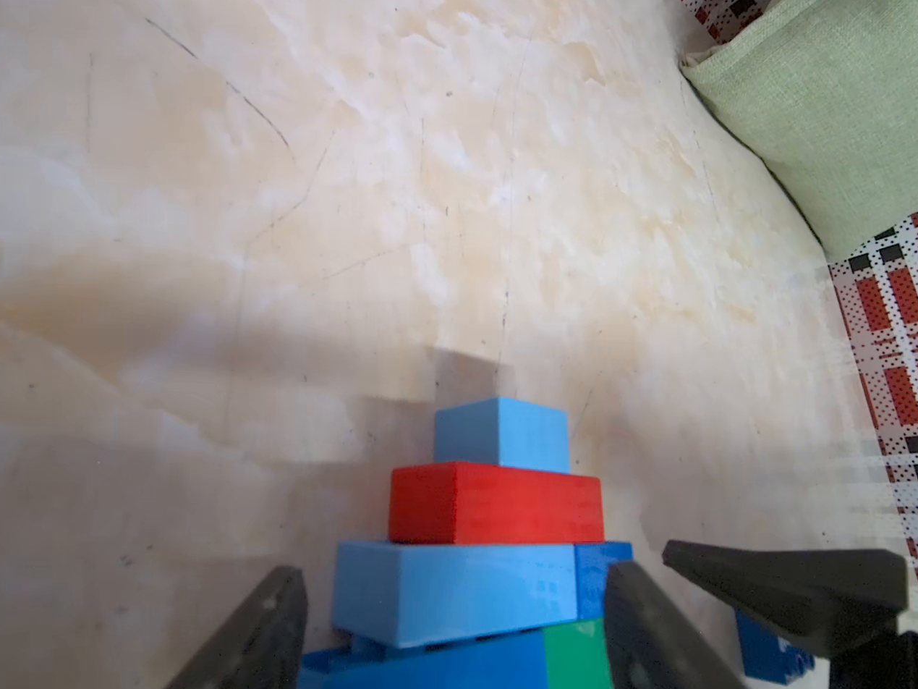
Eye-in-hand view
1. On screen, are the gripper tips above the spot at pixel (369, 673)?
Yes.
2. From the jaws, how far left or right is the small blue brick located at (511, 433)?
0.018 m to the right.
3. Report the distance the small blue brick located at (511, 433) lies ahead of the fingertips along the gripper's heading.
0.053 m.
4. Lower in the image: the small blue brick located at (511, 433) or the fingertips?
The fingertips.
